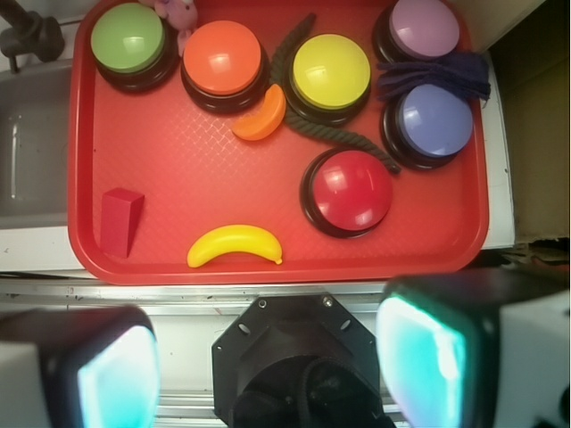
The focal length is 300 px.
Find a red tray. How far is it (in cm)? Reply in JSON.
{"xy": [177, 160], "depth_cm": 28.6}
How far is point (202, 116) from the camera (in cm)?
28.9
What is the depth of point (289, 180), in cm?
29.0
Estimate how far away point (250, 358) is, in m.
0.240
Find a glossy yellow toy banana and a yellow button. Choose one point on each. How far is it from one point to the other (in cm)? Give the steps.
Glossy yellow toy banana: at (233, 245), depth ≈ 26.9 cm
Yellow button: at (331, 73), depth ≈ 26.0 cm
Gap across the image ≈ 17.8 cm
Depth gap = 26.9 - 26.0 = 0.9 cm
Total distance = √(gap across the image² + depth gap²) = √(17.8² + 0.9²) = 17.8 cm
